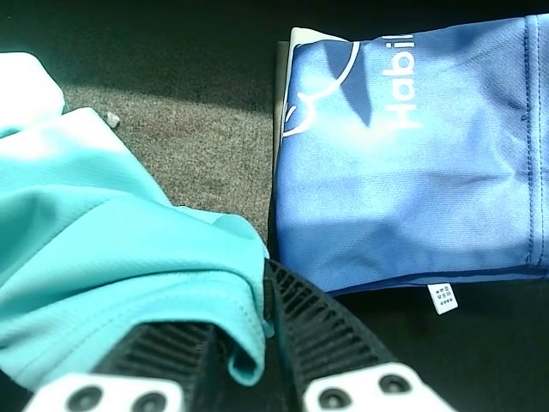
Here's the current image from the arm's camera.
how far is it the surface at [518, 182] to the surface at [382, 75]
Answer in mm. Tell me briefly.
=> The segment joining the surface at [518, 182] and the surface at [382, 75] has a length of 99mm.
The surface at [163, 189] — depth, in mm? Tell me briefly.
=> The surface at [163, 189] is at a depth of 255mm.
I want to know how far the surface at [232, 59] is from the camera. Answer in mm. Tell me briefly.
=> The surface at [232, 59] lies at roughly 284mm from the camera.
Work out how far the surface at [518, 182] is from the camera's viewpoint. Answer in mm. Tell me briefly.
=> The depth of the surface at [518, 182] is 221mm.
Report the depth value at the surface at [382, 164]. Answer in mm. Tell me briefly.
=> Along the camera's viewing axis, the surface at [382, 164] is 219mm out.
At what distance from the camera does the surface at [426, 209] appear, in mm? Tell me briefly.
=> In camera coordinates, the surface at [426, 209] has a depth of 216mm.
How much distance lies between the surface at [163, 189] and the surface at [409, 380], point to point, in mm? Tell me briefly.
=> The Euclidean distance from the surface at [163, 189] to the surface at [409, 380] measures 208mm.
Tell me the distance from the viewpoint to the surface at [409, 380]. Answer in mm. Tell me briefly.
=> The depth of the surface at [409, 380] is 77mm.
